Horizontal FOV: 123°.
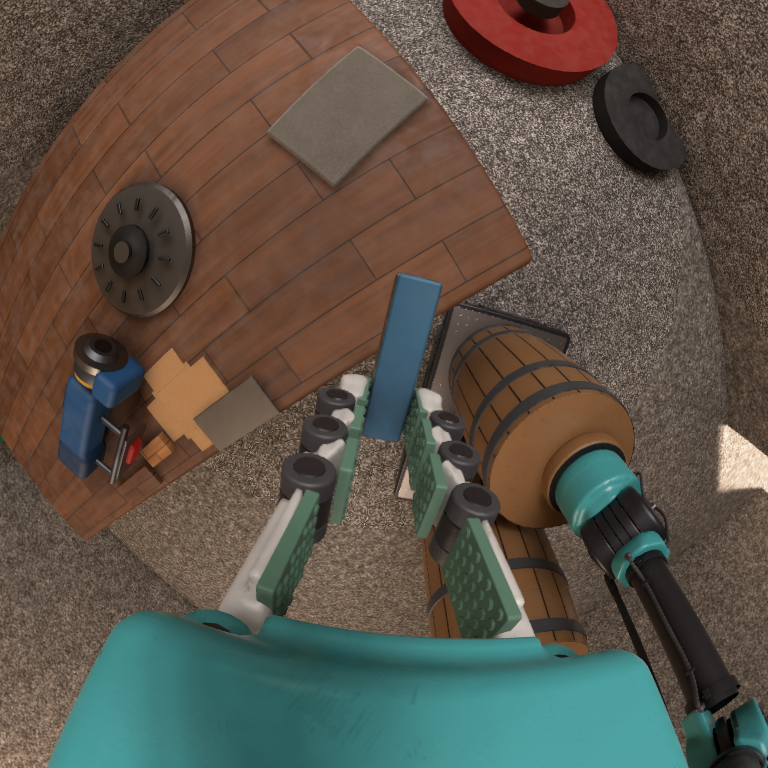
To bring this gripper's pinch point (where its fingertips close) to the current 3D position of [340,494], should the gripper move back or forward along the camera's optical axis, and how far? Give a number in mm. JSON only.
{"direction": "back", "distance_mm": 51}

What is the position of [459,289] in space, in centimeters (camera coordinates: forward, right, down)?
(57.2, 12.5, -15.7)

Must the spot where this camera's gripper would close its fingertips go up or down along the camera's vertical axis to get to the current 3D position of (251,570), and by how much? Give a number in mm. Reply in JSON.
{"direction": "down", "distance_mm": 19}

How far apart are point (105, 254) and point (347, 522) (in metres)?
1.563

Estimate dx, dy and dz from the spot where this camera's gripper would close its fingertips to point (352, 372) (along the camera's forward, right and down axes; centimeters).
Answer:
(125.1, -12.5, -6.2)

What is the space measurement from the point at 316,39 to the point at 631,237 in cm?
136.5

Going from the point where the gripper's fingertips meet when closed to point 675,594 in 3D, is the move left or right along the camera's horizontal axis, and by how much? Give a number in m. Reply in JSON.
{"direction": "right", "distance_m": 0.399}

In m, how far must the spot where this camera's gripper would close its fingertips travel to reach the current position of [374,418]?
0.012

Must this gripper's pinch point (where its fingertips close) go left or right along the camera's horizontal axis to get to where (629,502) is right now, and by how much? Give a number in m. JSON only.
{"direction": "right", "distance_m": 0.408}

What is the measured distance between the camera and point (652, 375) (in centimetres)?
137.7

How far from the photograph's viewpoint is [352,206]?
0.523 m

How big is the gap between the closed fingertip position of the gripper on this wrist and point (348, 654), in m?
0.113

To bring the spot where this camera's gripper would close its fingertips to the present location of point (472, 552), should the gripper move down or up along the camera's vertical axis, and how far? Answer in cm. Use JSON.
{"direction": "down", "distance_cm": 2.5}

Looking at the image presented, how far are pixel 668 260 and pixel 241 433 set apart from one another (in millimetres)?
1750

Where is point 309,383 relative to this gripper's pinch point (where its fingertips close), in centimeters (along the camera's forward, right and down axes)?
(49.1, -13.7, -1.7)

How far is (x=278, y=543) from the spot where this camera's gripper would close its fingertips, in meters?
0.088

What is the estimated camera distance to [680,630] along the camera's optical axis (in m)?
0.263

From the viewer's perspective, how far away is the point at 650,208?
1092 mm

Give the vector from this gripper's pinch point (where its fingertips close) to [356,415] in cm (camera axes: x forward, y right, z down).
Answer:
(-2.3, -1.1, -0.5)

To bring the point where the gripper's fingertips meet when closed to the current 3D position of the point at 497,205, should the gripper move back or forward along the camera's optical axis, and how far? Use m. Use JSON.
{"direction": "forward", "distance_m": 0.366}
